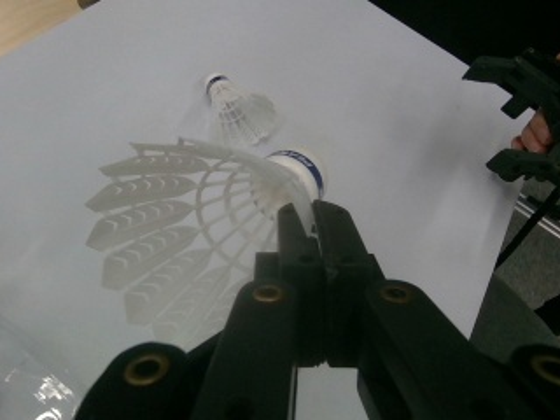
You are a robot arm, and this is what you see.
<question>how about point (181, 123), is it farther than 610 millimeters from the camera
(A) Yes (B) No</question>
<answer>(B) No</answer>
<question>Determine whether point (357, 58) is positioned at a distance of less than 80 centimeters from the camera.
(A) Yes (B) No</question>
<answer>(A) Yes</answer>
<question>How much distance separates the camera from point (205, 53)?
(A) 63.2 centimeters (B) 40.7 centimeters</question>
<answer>(B) 40.7 centimeters</answer>
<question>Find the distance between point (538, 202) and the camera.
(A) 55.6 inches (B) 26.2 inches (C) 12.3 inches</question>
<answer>(A) 55.6 inches</answer>
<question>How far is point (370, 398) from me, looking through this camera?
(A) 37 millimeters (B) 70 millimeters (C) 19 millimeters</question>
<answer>(B) 70 millimeters</answer>
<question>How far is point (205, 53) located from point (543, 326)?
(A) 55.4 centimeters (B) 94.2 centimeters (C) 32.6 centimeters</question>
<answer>(A) 55.4 centimeters</answer>
